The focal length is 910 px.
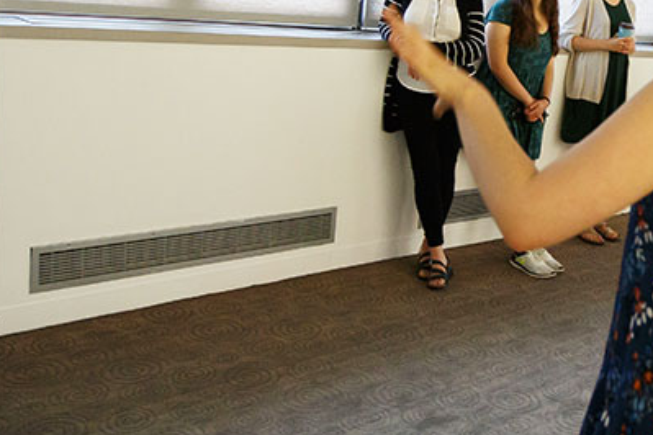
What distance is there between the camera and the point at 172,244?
3.54 metres

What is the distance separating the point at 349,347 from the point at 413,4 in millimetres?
1412

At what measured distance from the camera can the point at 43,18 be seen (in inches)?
124

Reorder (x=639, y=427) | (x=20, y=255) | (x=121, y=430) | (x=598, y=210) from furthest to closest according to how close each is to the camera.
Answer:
(x=20, y=255), (x=121, y=430), (x=639, y=427), (x=598, y=210)

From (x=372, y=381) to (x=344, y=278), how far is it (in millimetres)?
958

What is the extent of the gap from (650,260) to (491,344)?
8.33 ft

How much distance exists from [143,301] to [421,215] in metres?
1.25

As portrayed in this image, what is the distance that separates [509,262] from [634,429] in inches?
138

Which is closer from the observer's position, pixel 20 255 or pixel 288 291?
pixel 20 255

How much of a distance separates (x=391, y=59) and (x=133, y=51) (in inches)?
47.9

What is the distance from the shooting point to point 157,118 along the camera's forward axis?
3.35 metres

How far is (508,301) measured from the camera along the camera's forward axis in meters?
3.89

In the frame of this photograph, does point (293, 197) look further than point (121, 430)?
Yes

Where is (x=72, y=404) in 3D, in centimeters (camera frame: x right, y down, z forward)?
(-70, 52, 279)

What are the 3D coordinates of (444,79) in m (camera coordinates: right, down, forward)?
(0.11, -0.13, 0.85)

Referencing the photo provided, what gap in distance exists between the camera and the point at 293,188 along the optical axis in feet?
12.6

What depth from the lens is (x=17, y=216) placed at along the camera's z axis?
3135mm

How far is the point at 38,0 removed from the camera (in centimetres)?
317

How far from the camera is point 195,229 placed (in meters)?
3.59

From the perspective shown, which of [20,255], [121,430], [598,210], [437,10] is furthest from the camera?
[437,10]

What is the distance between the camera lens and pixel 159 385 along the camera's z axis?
294 cm

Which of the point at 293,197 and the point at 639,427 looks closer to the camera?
the point at 639,427

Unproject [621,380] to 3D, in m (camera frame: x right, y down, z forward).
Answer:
(0.32, 0.18, 0.99)
